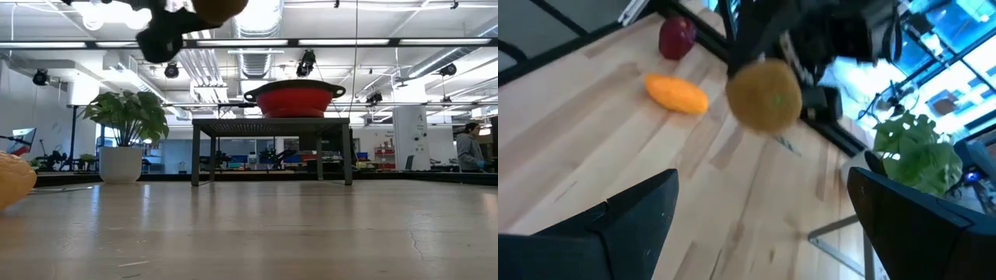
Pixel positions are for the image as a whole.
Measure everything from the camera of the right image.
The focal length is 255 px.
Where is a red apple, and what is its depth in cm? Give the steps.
Pixel: (677, 38)
Edges: (671, 59), (682, 16)
Apparent span = sqrt((682 - 671)**2 + (59 - 16)**2) = 44 px
Real span ~ 8.2 cm
Depth = focal length * real span / apparent span = 255 * 8.2 / 44 = 47.5 cm
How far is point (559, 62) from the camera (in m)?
0.387
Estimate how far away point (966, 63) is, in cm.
311.1
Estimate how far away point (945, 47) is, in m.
3.110
